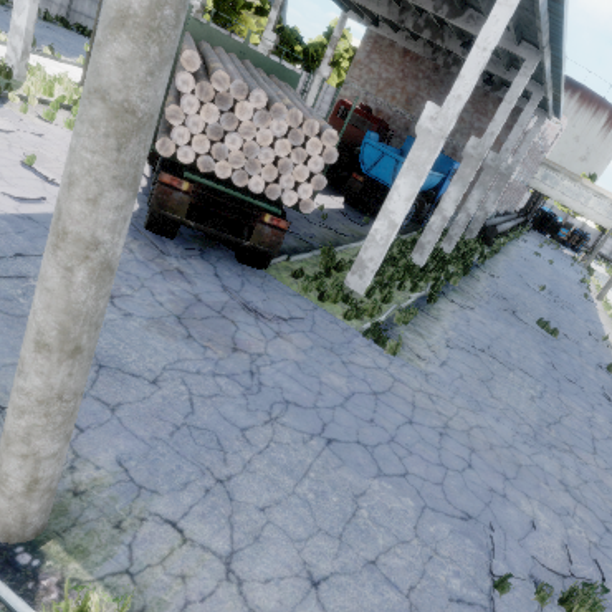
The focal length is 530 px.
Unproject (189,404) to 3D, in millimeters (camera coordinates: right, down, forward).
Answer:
(-1547, 1357, 7104)

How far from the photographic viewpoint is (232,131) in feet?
34.2

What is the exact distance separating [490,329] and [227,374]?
1165cm

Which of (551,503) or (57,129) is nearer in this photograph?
(551,503)

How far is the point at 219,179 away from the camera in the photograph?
1125 cm

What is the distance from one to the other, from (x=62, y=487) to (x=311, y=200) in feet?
25.3

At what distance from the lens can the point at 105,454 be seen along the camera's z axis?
5.73 metres

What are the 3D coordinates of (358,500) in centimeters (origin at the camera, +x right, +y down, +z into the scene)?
(70, 260, 672)

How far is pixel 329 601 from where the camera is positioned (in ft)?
16.7

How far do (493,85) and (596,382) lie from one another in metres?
19.7

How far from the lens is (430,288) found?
17.8 meters

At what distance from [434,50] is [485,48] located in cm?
2136

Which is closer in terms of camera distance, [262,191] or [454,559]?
[454,559]

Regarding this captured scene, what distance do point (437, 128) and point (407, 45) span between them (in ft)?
72.4

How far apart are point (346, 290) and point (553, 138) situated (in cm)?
5801

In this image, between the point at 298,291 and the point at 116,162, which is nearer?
the point at 116,162

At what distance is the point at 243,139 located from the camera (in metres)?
10.7

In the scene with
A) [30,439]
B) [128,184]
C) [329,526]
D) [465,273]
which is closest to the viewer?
[128,184]

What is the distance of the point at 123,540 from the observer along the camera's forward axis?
485cm

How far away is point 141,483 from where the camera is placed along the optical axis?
5.55 metres

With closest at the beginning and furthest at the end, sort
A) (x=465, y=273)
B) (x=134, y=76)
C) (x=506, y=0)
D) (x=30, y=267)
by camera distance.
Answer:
(x=134, y=76)
(x=30, y=267)
(x=506, y=0)
(x=465, y=273)

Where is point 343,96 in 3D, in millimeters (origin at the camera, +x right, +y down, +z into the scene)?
(2469, -12782, 35011)

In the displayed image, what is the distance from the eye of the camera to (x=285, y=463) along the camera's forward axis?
22.3ft
